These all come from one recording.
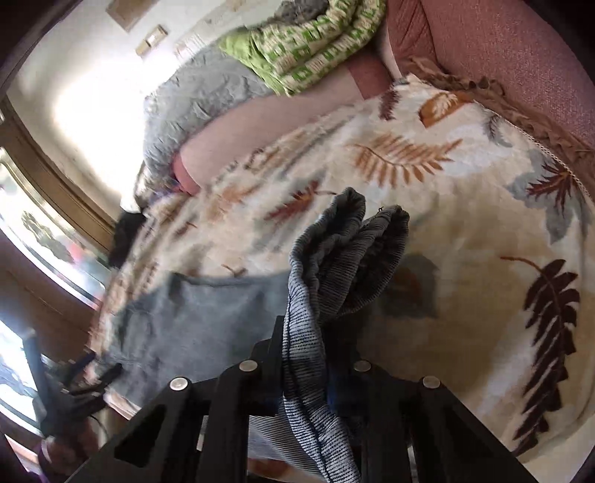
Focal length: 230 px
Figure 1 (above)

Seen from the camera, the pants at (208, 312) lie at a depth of 281 mm.
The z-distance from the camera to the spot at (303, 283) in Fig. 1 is 107 mm.
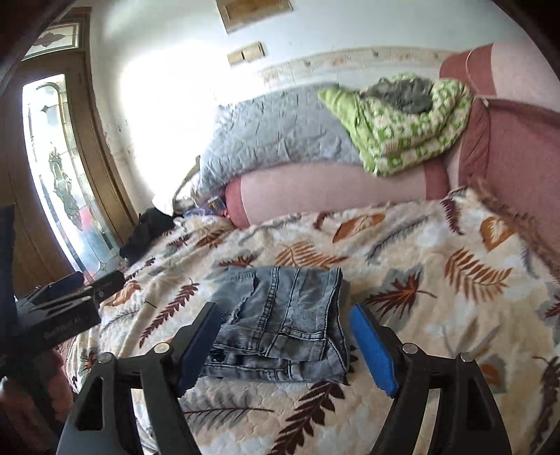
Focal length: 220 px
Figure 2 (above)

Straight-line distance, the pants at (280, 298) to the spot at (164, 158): 1131 mm.
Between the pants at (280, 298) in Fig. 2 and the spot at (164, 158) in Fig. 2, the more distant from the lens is the spot at (164, 158) in Fig. 2.
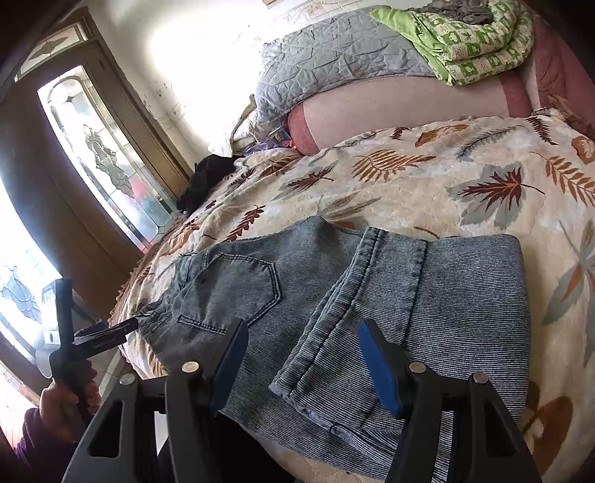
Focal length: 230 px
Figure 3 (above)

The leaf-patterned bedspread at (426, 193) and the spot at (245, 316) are 276 mm apart.
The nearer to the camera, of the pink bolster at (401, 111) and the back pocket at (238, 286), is the back pocket.
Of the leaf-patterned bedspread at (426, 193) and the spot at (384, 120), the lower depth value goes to the leaf-patterned bedspread at (426, 193).
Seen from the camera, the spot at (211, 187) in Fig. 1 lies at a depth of 645 mm.
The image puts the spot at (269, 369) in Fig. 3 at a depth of 178 mm.
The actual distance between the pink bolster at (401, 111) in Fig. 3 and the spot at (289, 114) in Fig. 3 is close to 380 mm.
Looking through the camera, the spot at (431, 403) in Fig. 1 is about 54 mm away.
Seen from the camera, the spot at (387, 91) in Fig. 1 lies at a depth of 468 mm.
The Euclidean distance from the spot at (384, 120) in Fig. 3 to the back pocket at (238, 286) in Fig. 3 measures 585 mm.
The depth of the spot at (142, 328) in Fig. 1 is 321 mm.
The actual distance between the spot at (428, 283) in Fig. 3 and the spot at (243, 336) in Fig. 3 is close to 145 mm.
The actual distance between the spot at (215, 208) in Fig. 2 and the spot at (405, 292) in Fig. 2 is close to 711 mm.
